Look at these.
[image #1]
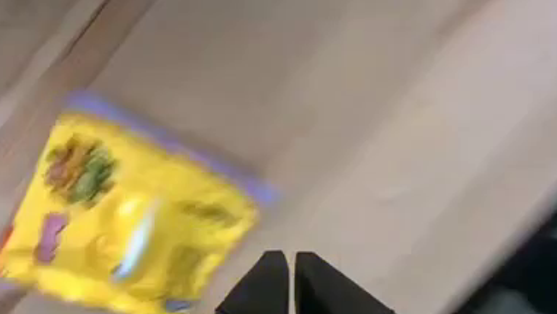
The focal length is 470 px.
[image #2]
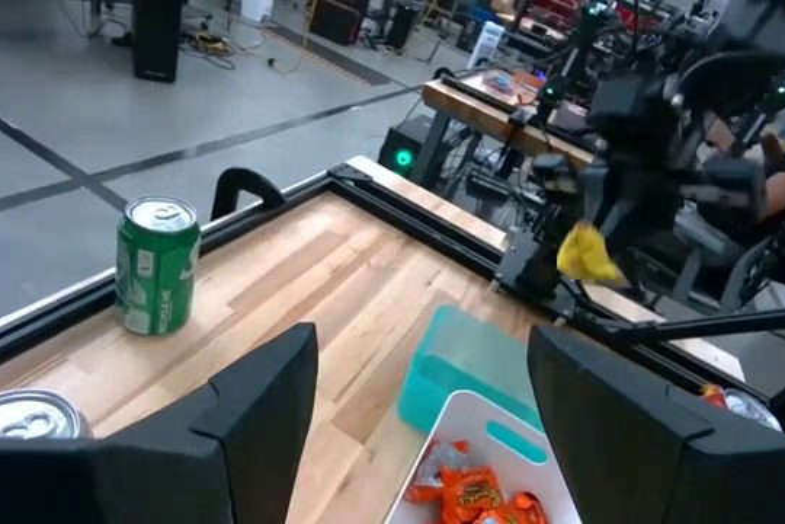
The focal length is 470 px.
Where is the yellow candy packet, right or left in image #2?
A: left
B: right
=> B
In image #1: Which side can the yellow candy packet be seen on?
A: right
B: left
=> B
